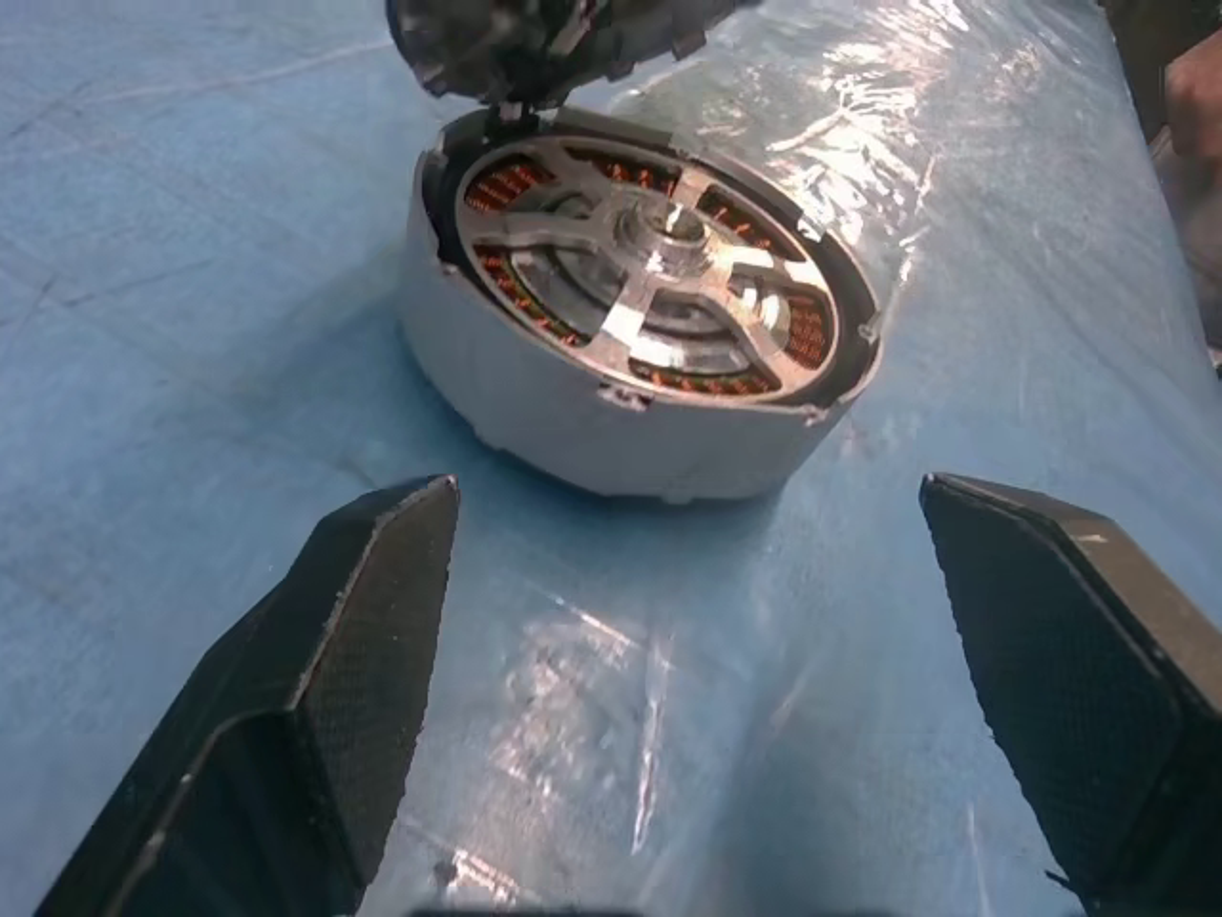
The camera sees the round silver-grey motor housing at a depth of 5.1 inches.
